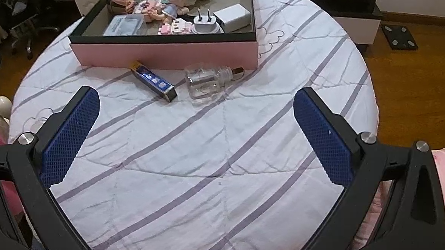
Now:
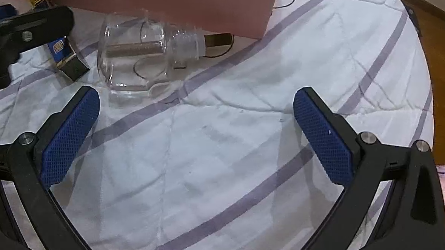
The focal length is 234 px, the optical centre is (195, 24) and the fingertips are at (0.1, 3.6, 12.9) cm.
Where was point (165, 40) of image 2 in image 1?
[215, 74]
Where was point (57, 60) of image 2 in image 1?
[163, 91]
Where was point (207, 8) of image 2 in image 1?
[229, 58]
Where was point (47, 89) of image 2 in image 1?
[155, 108]
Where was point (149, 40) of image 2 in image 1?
[207, 75]
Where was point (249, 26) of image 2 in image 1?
[250, 63]
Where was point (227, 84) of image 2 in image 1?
[245, 88]
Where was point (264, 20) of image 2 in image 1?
[257, 60]
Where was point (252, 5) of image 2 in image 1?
[249, 53]
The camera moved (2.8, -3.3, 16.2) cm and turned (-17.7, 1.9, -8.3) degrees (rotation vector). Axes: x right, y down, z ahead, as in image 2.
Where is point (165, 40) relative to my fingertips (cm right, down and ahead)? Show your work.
Match in image 1: (215, 74)
Lens distortion: small
Without the rotation = (215, 74) rotated by (17.7, -1.9, 8.3) degrees = (205, 3)
Disparity in x = 205 - 165 = 40 px
Pixels from centre = 205 - 195 = 10 px
Depth = (focal length * move right - pixels from centre * move ahead) / disparity = (234 * 2.8 - 10 * 16.2) / 40 = (655.2 - 162) / 40 = 493.2 / 40 = 12.3 cm
Right of the camera = (x - centre x) * depth / focal length = (165 - 195) * 12.3 / 234 = -1.6 cm
Down from the camera = (y - centre y) * depth / focal length = (40 - 24) * 12.3 / 234 = 0.8 cm
From the fingertips = (right, down, depth) - fingertips = (-1.6, 0.8, 12.3) - (0.1, 3.6, 12.9) = (-1.7, -2.8, -0.6) cm
Between the fingers? no
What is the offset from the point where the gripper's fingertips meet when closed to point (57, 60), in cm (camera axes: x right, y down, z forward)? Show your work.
Match in image 1: (163, 91)
Lens distortion: too large to triangulate
Depth ~ 11.6 cm
Right of the camera ~ -7.9 cm
Down from the camera ~ 2.1 cm
From the fingertips = (right, down, depth) - fingertips = (-7.9, 2.1, 11.6) - (0.1, 3.6, 12.9) = (-8.0, -1.5, -1.3) cm
Between the fingers? no
